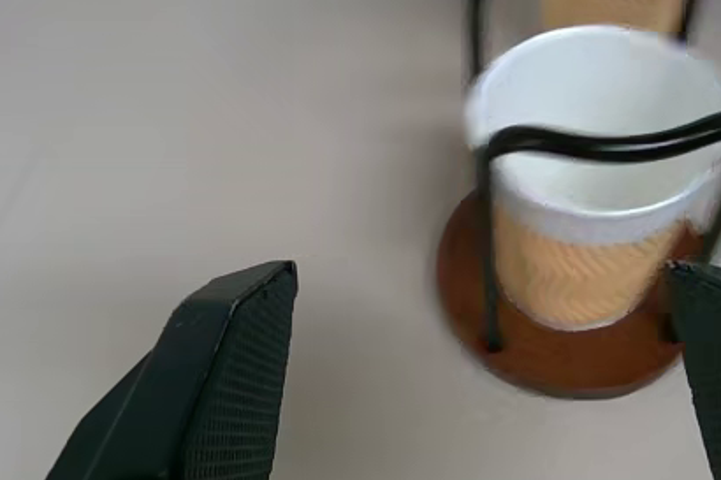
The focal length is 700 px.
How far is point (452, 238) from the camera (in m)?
0.292
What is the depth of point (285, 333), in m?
0.098
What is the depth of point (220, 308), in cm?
7.8
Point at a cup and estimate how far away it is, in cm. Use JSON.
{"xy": [586, 232], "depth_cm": 20.3}
